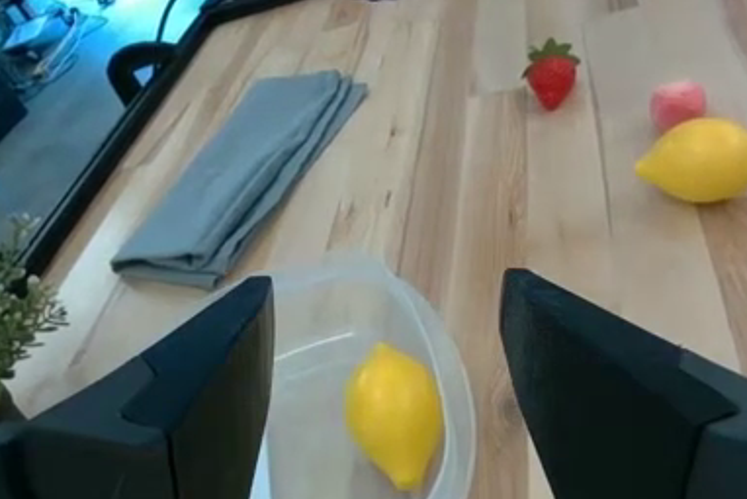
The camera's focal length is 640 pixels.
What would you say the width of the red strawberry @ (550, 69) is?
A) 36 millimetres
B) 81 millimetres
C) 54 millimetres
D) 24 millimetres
A
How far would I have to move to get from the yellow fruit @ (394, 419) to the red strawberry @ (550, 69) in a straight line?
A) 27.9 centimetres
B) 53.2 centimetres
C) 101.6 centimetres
A
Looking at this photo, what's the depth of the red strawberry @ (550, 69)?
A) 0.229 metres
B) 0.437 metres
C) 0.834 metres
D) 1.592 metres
B
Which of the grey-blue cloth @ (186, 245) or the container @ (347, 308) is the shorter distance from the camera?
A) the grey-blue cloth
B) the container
B
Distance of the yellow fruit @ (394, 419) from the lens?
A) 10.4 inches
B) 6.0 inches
A
